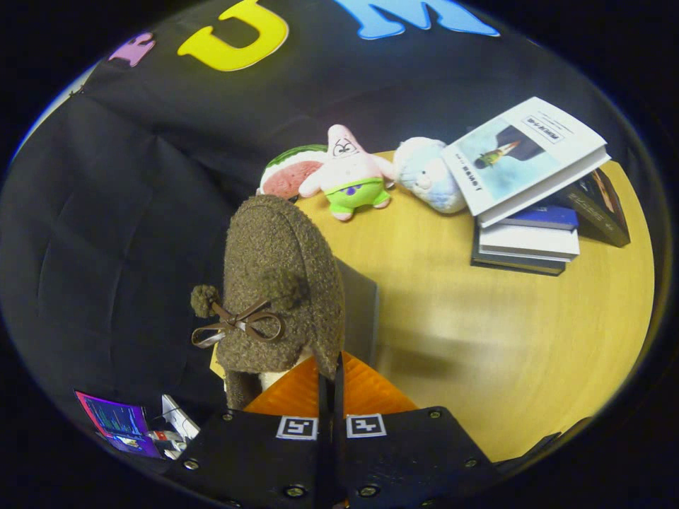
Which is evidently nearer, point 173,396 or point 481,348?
point 481,348

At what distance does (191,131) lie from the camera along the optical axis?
0.654 metres

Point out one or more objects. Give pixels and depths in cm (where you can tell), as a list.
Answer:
- watermelon plush (290, 173): 56.9 cm
- pink star plush (351, 177): 44.5 cm
- wooden table (492, 338): 28.7 cm
- brown fuzzy shoe (276, 283)
- lit screen (117, 421)
- grey panel (361, 311): 35.4 cm

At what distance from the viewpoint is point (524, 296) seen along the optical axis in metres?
0.284

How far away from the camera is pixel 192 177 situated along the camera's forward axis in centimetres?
84.8

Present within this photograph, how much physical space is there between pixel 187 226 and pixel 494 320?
109.8 cm

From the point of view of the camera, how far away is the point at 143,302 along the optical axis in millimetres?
671

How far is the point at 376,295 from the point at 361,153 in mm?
346

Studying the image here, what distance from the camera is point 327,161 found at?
0.497 meters

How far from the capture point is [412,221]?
17.96 inches

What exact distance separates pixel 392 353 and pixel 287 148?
2.570ft

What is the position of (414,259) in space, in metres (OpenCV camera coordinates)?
(0.142, 0.011, 0.420)

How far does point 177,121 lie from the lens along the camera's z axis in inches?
23.07

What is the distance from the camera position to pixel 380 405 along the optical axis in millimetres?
77

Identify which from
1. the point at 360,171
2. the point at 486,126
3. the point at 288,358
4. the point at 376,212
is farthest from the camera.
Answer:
the point at 376,212

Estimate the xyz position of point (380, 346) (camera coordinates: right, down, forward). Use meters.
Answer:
(0.075, 0.187, 0.379)

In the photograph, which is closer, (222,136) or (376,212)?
(376,212)

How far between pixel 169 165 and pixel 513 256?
120.0 centimetres
